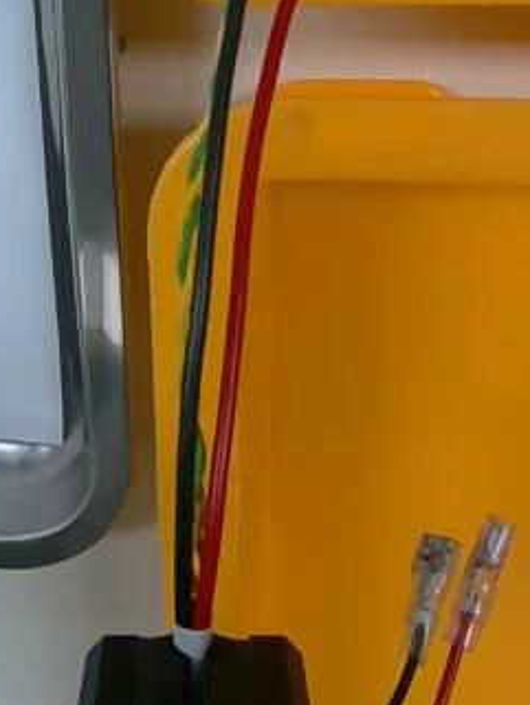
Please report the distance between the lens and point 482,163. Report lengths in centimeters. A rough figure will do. About 15cm.
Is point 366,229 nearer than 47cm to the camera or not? Yes.
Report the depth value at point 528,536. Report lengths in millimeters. Point 528,536 sits about 258mm away.
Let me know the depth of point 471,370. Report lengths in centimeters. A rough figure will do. The depth is 24cm.
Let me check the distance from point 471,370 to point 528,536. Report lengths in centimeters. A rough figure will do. My estimate is 5cm.
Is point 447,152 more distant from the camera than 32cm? No.
